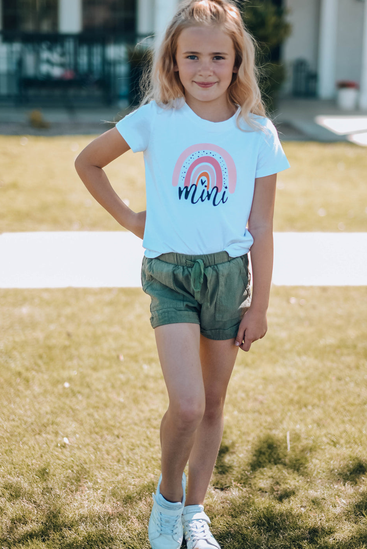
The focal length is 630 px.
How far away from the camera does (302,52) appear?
53.7ft

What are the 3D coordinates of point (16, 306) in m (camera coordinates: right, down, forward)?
(-1.18, 0.23, 4.49)

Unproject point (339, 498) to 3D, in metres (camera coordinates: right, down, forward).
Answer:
(0.65, 0.93, 2.63)

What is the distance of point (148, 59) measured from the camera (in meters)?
2.84

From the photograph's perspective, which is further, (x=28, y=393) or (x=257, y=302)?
(x=28, y=393)

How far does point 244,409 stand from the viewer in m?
3.32

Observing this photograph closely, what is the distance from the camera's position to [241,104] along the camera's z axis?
2.22 metres

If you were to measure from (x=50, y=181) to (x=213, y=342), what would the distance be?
5.54m

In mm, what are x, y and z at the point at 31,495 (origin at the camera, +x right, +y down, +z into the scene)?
(-627, 914, 2613)

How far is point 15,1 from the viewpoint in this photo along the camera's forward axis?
14296mm

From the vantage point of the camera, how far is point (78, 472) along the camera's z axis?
278 cm

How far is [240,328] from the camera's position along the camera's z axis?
2.21 metres

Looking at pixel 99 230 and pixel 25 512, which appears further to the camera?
pixel 99 230

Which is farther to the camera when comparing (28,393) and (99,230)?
(99,230)

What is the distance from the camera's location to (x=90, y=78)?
12.4 m

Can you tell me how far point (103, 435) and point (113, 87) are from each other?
10.7 meters

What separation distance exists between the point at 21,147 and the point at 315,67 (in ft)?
34.3

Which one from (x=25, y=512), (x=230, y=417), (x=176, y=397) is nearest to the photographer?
(x=176, y=397)

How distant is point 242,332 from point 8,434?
4.73 feet

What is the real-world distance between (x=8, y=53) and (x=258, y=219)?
11.6 meters

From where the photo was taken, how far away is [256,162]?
7.07 feet

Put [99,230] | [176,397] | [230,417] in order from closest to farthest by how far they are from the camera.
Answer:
[176,397]
[230,417]
[99,230]

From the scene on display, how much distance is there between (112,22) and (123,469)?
45.5ft
